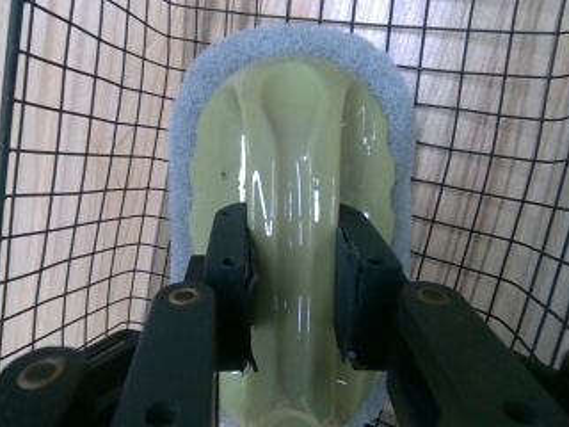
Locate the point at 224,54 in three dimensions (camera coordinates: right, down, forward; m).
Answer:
(-0.018, -0.046, 0.111)

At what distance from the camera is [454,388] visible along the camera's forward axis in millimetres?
53

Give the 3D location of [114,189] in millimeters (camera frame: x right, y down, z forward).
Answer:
(-75, -11, 164)

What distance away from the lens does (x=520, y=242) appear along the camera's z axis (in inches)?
5.38

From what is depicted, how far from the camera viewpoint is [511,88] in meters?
0.135

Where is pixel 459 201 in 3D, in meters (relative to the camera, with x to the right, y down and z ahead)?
(0.061, -0.004, 0.143)

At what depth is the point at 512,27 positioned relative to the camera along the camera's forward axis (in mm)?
132

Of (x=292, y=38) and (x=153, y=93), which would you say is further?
(x=153, y=93)

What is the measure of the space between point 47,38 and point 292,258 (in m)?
0.188

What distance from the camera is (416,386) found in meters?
0.067

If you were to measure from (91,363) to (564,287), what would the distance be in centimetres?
14.8

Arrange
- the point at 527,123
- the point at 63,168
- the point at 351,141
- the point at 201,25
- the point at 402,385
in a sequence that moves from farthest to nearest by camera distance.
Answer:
the point at 63,168, the point at 201,25, the point at 527,123, the point at 351,141, the point at 402,385

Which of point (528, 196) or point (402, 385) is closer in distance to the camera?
point (402, 385)

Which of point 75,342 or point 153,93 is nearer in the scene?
point 153,93

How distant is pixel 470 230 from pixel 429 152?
0.102 feet

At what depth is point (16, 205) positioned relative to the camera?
0.668ft

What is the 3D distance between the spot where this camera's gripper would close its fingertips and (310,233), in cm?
2.7

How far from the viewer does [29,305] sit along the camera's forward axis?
0.208 m

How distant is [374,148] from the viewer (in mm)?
106

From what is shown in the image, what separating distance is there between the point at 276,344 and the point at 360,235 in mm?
31

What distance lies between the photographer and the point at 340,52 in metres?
0.108

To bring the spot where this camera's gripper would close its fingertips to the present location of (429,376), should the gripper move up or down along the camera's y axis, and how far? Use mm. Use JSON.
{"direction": "down", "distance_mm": 17}

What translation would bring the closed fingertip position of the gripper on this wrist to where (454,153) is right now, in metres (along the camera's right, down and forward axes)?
(0.061, -0.029, 0.028)

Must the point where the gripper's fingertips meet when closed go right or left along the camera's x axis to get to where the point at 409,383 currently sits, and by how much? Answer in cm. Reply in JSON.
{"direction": "right", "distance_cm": 2.4}

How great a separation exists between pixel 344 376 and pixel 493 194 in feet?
0.278

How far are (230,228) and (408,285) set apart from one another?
0.130ft

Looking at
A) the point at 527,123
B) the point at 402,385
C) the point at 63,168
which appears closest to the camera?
the point at 402,385
